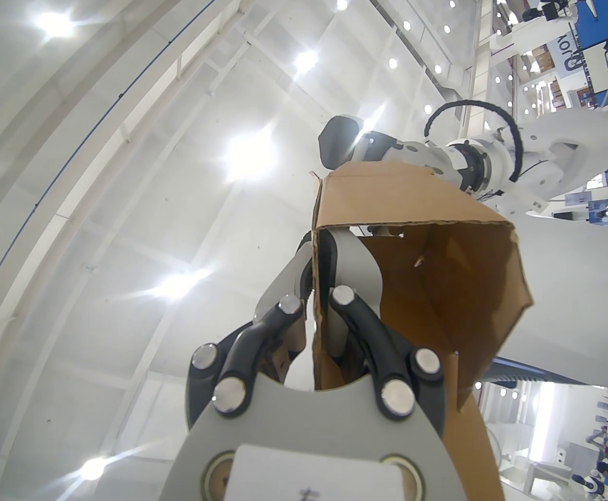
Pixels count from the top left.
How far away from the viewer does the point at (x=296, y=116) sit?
around 3.45 meters

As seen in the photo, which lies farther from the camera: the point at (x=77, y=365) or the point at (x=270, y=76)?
the point at (x=270, y=76)

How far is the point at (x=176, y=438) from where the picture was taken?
around 3.34 meters

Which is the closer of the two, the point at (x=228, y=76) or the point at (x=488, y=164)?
the point at (x=488, y=164)

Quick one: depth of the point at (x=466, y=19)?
around 4.35 meters

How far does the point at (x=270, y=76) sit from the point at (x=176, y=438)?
around 5.65 meters

